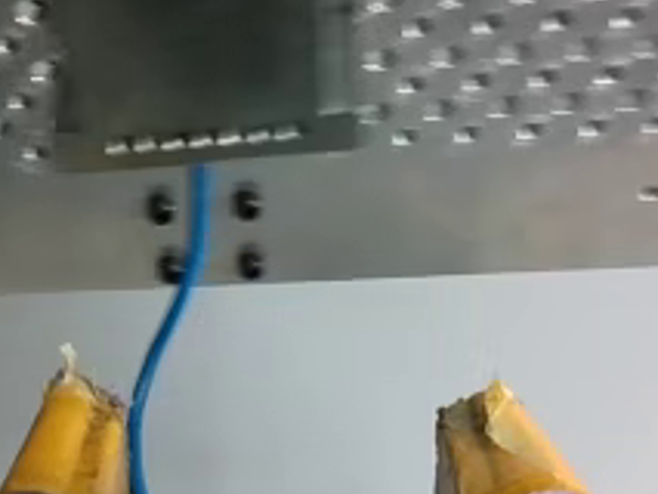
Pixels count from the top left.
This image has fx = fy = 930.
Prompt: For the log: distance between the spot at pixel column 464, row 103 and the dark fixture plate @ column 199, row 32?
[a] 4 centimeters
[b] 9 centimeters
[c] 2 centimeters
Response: b

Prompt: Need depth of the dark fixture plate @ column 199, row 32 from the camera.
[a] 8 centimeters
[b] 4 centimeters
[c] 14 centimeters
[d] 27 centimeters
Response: d

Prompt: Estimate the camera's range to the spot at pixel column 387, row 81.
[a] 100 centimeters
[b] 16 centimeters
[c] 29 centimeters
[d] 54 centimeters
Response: c

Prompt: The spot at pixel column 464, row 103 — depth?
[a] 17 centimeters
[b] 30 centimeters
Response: b

